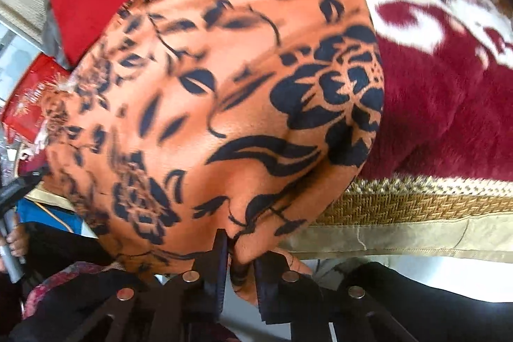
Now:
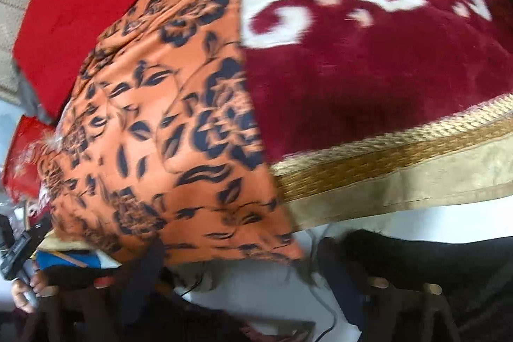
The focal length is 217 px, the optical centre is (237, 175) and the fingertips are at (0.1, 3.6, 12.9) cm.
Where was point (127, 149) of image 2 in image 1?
[161, 103]
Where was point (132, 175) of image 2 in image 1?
[152, 136]
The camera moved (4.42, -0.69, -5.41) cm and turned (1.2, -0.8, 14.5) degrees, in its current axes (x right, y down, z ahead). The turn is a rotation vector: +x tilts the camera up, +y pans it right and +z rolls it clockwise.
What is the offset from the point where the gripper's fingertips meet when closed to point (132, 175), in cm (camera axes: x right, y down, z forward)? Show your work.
In image 1: (152, 136)
Lens distortion: too large to triangulate
Depth by eye ≈ 17.6 cm
Right of the camera ≈ -9.3 cm
Down from the camera ≈ 0.0 cm
From the fingertips = (right, down, depth) - fingertips = (-9.3, 0.0, 17.6) - (0.1, 3.6, 12.9) = (-9.4, -3.6, 4.7) cm
Between the fingers? no
